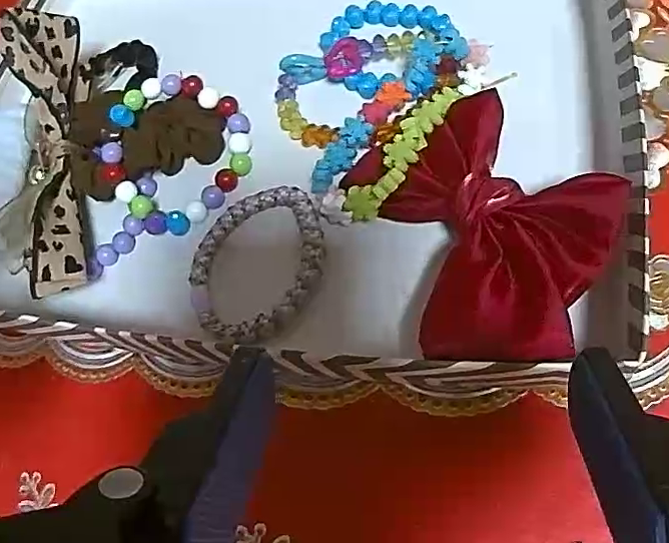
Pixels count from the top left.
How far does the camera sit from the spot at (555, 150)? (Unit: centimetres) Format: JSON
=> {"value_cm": 22.0}
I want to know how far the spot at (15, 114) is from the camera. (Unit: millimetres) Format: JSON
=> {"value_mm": 273}
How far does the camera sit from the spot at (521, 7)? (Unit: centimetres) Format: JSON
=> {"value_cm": 25.4}
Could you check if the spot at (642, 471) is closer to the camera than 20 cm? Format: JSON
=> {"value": true}
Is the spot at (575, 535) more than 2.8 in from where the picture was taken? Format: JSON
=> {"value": true}
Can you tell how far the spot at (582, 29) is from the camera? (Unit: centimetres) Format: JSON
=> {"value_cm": 24.0}
